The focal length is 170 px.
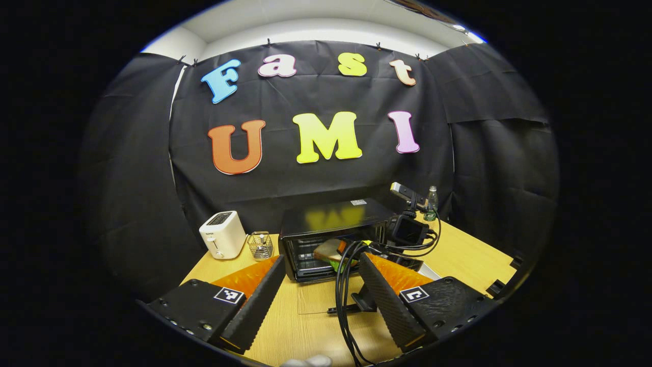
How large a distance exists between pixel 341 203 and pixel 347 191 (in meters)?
0.25

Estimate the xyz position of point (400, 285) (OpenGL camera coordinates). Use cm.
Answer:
(5.0, -7.2, -7.9)

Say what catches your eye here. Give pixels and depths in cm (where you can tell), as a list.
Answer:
- open oven [333,224]: 38.2 cm
- small wire holder [260,244]
- sandwich [331,251]: 41.1 cm
- white toaster [222,234]: 44.2 cm

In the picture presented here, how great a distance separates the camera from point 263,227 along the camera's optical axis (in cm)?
74.1

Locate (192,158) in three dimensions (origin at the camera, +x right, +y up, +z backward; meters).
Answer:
(-0.664, 0.173, -0.610)

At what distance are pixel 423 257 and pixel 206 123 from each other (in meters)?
1.11

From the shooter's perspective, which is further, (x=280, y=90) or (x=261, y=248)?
(x=280, y=90)

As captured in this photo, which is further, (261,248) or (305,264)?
(261,248)

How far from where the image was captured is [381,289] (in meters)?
0.08

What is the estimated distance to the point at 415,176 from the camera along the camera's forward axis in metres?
0.82

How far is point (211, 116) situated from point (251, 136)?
27.9 centimetres

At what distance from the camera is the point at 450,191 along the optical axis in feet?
2.69

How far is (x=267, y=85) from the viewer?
622mm

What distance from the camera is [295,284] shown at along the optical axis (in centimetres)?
36.5

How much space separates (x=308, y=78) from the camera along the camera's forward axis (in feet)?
2.13

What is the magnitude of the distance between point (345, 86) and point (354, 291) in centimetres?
97.1

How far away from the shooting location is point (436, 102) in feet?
2.26

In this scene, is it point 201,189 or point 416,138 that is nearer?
point 201,189
